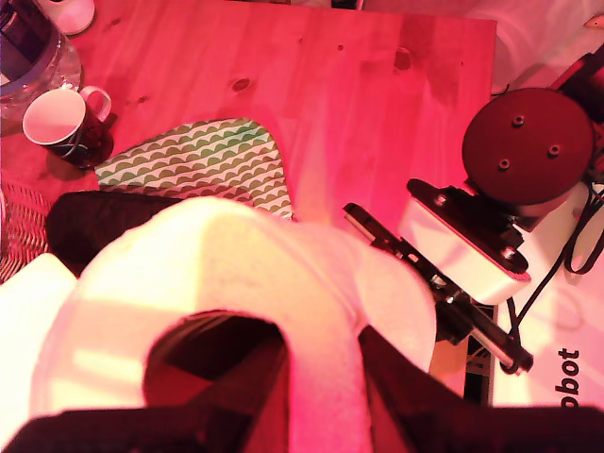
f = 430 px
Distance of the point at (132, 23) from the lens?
about 684 millimeters

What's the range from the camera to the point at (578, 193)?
about 503 millimeters

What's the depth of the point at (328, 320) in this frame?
about 93 millimeters

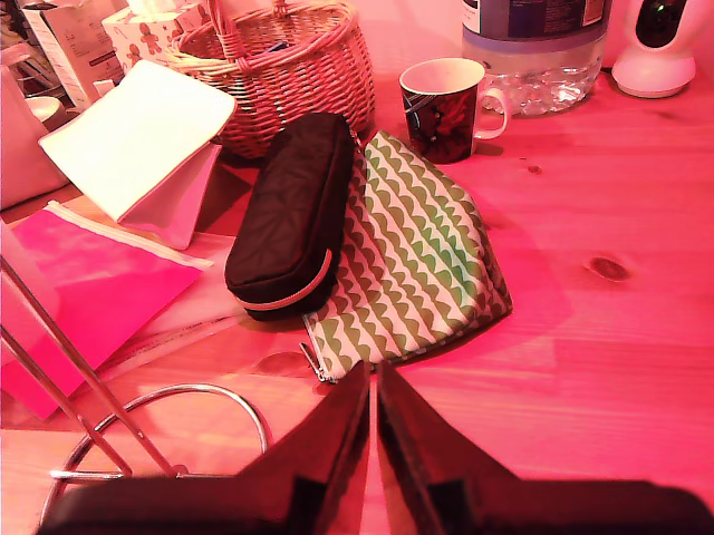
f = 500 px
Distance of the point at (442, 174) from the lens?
about 421 millimeters

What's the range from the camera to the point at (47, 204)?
about 563 millimeters

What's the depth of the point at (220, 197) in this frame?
about 526 millimeters

